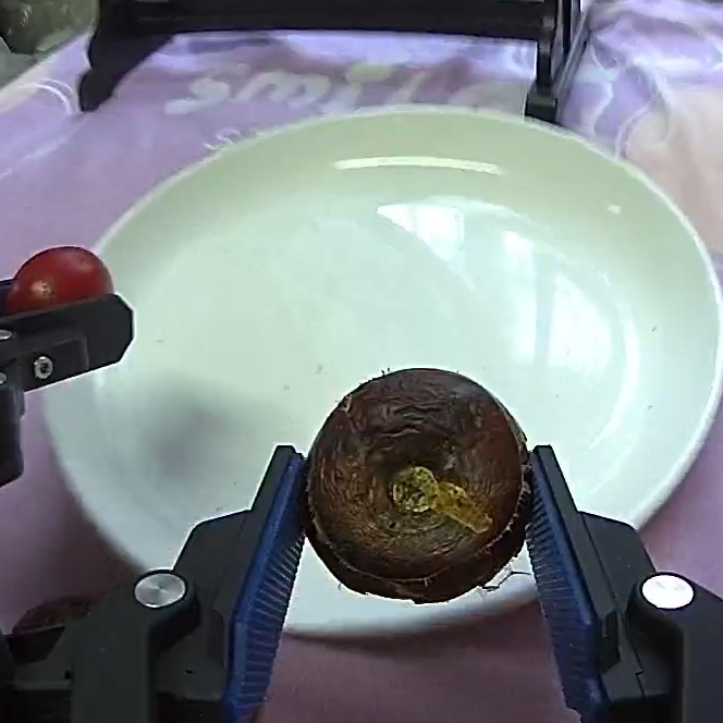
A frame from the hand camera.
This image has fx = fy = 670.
1. Would turning the camera to the left make the small red tomato at (64, 273) drift toward the edge of the frame?
a. yes
b. no
b. no
2. Someone behind the camera is looking at the dark brown fruit at (415, 489). Which way should they turn their head to see the small red tomato at (64, 273), right or left?
a. right
b. left
b. left
